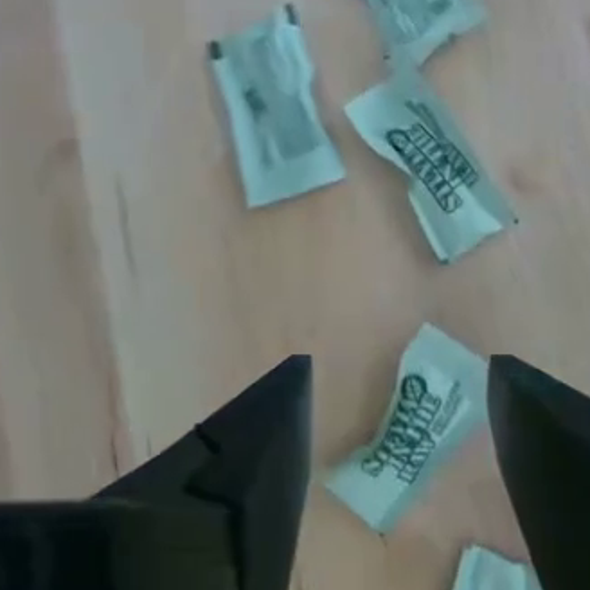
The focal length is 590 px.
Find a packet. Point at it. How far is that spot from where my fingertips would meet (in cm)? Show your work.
Where the fingertips would meet: pixel (415, 386), depth ≈ 10.9 cm
Packet: pixel (259, 58), depth ≈ 19.7 cm
Ahead = object depth − fingertip depth = 19.7 − 10.9 = 8.8 cm
Right of the fingertips ≈ -4.4 cm
Down from the fingertips ≈ -9.6 cm
Distance = √(ahead² + right² + down²) = √(8.8² + (-4.4)² + (-9.6)²) = 13.7 cm
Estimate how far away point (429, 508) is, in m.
0.180
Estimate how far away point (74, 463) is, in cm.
19.4
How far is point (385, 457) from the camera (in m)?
0.181
